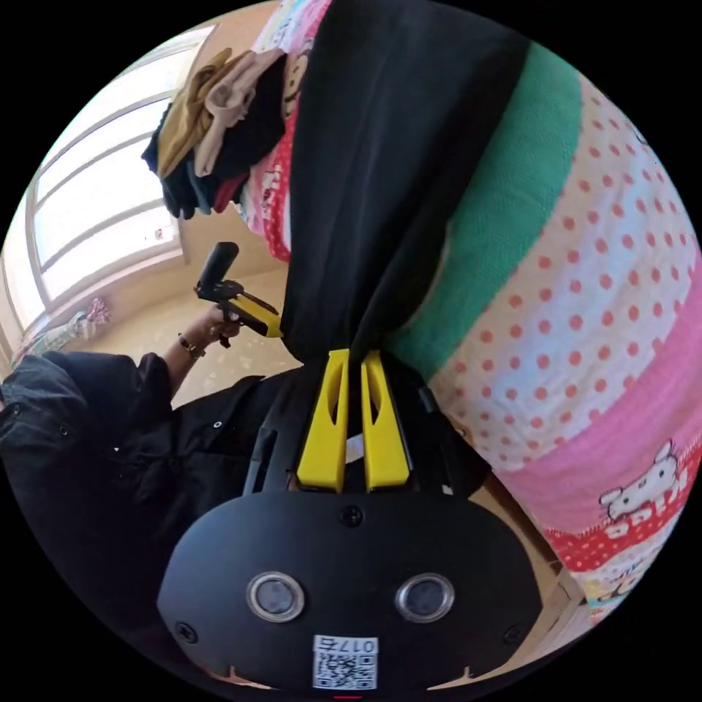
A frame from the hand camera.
Question: Point column 197, row 203 or point column 296, row 436: which one is nearer the camera?
Answer: point column 296, row 436

Question: Is point column 433, row 466 nearer than 5 centimeters to the camera or not?
Answer: nope

Question: From this vantage point, how far off is point column 322, row 450 (cm)?
Answer: 7 centimeters

Question: Distance of point column 433, row 466 relative to point column 197, row 203 (cm)?
Answer: 69 centimeters

Question: How far away from the viewer does point column 439, row 530 sit (cm)?
Answer: 4 centimeters

Question: Please report the distance between the lens and point column 323, row 537. I need it in cm.
Answer: 4 centimeters

Question: 20 centimeters — is point column 379, row 459 closer than that to the camera?
Answer: yep

Question: how far away is point column 379, row 459 from point column 296, row 436
I need it in cm.
Answer: 3 centimeters

